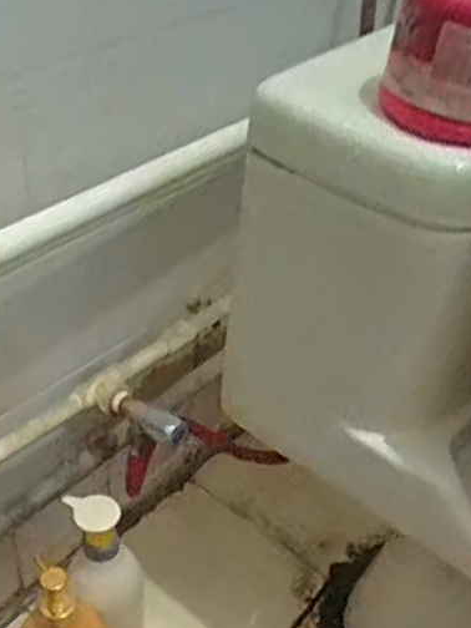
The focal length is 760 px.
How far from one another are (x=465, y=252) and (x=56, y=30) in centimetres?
34.5

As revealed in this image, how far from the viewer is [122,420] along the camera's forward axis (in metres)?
0.759

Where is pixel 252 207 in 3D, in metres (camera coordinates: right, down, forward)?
(0.012, -0.077, 0.598)

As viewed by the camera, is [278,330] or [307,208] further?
[278,330]

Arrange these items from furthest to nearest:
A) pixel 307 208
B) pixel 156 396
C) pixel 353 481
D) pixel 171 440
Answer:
pixel 156 396
pixel 171 440
pixel 353 481
pixel 307 208

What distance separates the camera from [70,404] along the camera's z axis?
0.761m

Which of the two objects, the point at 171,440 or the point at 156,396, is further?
the point at 156,396

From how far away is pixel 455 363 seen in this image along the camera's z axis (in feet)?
1.737

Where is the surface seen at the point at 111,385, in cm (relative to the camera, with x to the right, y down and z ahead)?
(-12.8, 7.5, 77.5)

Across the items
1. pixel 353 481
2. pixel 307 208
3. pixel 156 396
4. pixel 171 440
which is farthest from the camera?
pixel 156 396

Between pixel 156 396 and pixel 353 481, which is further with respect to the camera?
pixel 156 396

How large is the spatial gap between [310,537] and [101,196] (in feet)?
2.128

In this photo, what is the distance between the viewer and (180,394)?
0.960 meters

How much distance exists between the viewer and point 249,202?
596mm

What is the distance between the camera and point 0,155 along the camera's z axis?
622 mm

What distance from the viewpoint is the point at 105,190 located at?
1.815 ft

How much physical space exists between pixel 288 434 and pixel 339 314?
137 millimetres

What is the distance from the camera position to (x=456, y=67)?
448 millimetres

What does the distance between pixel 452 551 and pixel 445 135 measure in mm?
305

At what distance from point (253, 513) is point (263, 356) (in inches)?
18.80

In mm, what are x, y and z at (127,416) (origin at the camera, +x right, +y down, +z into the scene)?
(-108, 104, 749)

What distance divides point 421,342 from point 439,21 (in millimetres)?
198

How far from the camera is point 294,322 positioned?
62.3cm
